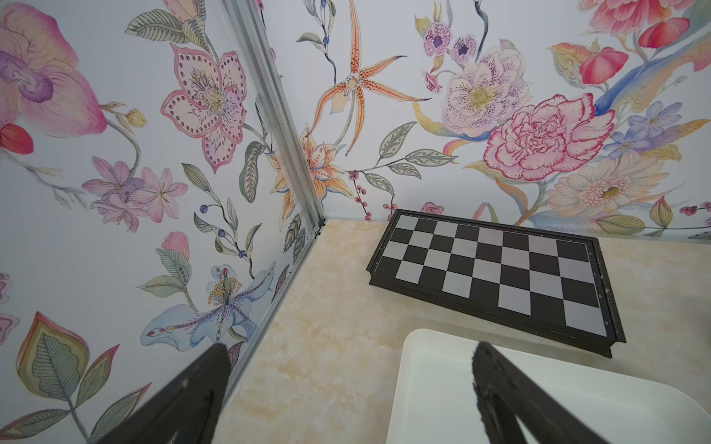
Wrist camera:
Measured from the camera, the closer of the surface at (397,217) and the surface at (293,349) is the surface at (293,349).
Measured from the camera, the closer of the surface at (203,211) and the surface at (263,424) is the surface at (263,424).
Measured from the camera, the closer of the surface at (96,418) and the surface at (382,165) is the surface at (96,418).
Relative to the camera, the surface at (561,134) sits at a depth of 0.372 m.
